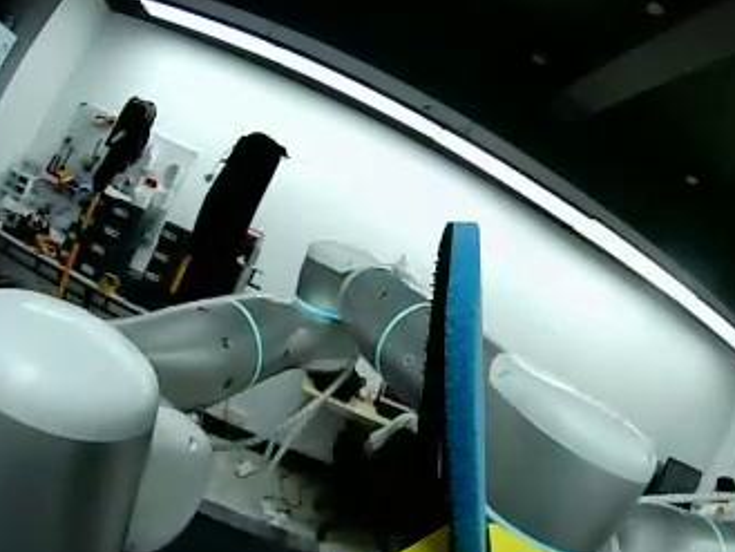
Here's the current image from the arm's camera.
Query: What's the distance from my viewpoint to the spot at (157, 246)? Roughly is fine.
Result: That's 2.69 meters.
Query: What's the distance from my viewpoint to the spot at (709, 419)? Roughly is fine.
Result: That's 3.52 meters.
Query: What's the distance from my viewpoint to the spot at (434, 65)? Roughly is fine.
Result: That's 2.97 meters.
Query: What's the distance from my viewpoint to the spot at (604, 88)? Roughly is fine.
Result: That's 2.29 meters.
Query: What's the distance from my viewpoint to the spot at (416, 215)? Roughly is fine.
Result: That's 3.30 meters.
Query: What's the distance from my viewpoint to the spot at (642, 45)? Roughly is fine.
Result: That's 1.77 meters.
